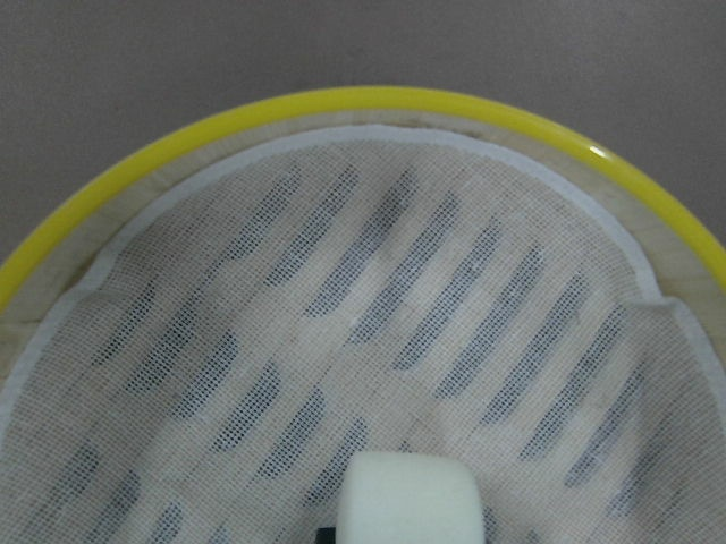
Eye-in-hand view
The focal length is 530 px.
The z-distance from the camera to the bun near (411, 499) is 11.6 centimeters.
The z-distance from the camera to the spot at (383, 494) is 11.7 centimeters.
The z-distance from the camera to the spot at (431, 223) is 16.2 centimeters.
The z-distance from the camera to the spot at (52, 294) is 13.8 centimeters.
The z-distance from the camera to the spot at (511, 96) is 19.3 centimeters.
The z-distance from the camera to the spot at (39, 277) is 12.8 centimeters.
